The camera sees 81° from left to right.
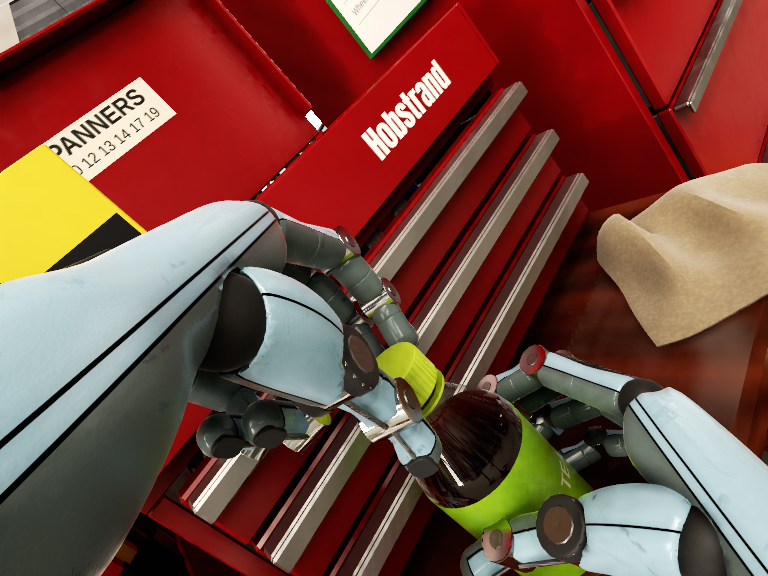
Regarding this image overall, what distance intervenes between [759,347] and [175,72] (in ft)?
1.95

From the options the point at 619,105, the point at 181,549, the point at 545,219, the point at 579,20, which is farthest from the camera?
the point at 619,105

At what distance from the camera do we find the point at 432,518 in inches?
12.74

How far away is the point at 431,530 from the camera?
0.32 metres

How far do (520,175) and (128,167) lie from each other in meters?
0.40

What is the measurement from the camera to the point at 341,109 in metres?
0.72

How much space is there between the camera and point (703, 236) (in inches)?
12.80

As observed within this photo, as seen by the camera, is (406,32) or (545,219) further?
(406,32)

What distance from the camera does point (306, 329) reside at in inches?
4.51

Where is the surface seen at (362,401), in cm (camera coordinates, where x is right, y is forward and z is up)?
(-0.7, 14.9, -3.8)

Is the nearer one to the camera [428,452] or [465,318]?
[428,452]

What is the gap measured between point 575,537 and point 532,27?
1.566ft

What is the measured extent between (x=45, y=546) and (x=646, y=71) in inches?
22.16

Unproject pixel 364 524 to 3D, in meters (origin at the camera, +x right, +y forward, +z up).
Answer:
(-0.012, 0.278, -0.146)

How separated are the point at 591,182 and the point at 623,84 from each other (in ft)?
0.43

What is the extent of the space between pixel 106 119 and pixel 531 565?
541 mm

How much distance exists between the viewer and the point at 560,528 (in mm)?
171

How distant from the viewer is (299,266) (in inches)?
8.04

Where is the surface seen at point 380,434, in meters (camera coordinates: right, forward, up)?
(-0.001, 0.162, -0.053)

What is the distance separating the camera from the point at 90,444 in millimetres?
56

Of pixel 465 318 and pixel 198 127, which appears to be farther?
pixel 198 127

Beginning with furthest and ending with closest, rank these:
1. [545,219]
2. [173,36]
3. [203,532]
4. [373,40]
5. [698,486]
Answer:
[373,40] → [173,36] → [545,219] → [203,532] → [698,486]

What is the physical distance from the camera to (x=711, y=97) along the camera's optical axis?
1.727 feet
